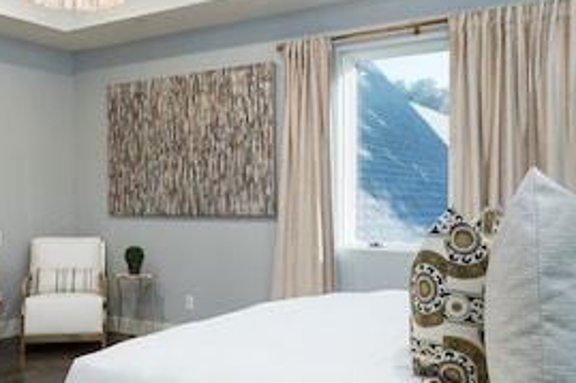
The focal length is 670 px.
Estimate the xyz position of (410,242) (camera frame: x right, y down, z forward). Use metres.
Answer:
(0.84, 0.36, 4.76)

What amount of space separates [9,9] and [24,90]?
97 centimetres

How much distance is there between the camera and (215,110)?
5.41 m

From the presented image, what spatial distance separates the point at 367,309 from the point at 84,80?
14.6 feet

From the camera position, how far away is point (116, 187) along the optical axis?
596 cm

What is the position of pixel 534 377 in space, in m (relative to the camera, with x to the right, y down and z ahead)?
(0.49, 0.38, 1.39)

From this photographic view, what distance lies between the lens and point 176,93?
5.61 meters

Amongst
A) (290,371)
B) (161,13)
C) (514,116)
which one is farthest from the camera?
(161,13)

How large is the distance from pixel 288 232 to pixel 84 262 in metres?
1.83

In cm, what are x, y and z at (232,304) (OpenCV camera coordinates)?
(-47, 92, 536)

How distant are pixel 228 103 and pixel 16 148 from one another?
200 centimetres

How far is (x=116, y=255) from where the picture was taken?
5.98 metres

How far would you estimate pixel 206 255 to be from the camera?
5474 millimetres

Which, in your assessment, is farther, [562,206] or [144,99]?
[144,99]

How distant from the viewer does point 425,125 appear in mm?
4773

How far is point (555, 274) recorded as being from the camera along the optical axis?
1.39 metres

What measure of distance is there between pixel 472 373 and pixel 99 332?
3981mm

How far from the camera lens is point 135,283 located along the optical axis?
5.84 m

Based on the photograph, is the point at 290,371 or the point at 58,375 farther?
the point at 58,375

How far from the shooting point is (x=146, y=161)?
5.77 m

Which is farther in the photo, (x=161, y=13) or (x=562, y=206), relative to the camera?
(x=161, y=13)

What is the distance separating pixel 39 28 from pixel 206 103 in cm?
155

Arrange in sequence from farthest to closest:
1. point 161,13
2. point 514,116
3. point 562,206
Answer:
point 161,13
point 514,116
point 562,206
